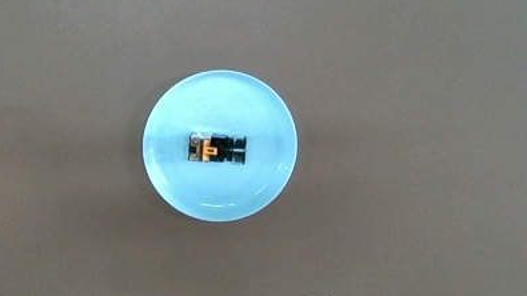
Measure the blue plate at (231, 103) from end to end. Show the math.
Real size ≈ 18.4 cm
Edge pixels: (143, 146), (296, 146)
Apparent size = 296 - 143 = 153 px
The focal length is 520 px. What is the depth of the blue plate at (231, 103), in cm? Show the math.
Distance = focal length · real size / apparent size = 520 · 18.4 / 153 = 62.5 cm
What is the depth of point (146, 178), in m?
0.640
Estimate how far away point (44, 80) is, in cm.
61.7
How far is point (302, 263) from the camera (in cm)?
66.1
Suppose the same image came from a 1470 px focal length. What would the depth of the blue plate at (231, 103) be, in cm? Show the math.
Distance = focal length · real size / apparent size = 1470 · 18.4 / 153 = 176.8 cm
